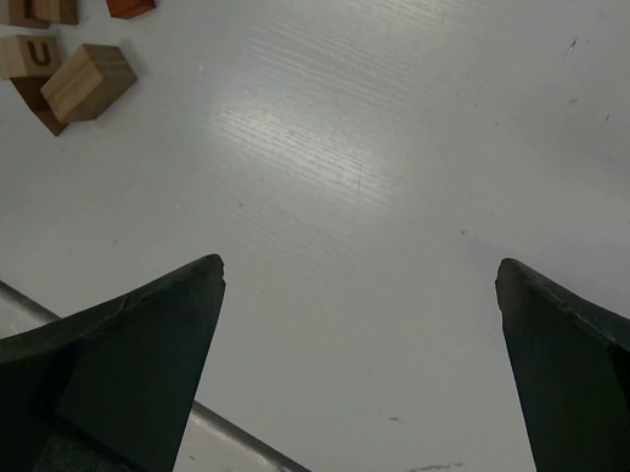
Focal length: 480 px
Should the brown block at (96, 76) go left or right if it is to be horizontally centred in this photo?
right

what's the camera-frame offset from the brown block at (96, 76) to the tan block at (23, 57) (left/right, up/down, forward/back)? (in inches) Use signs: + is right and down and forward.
-2.7, -0.8, 0.9

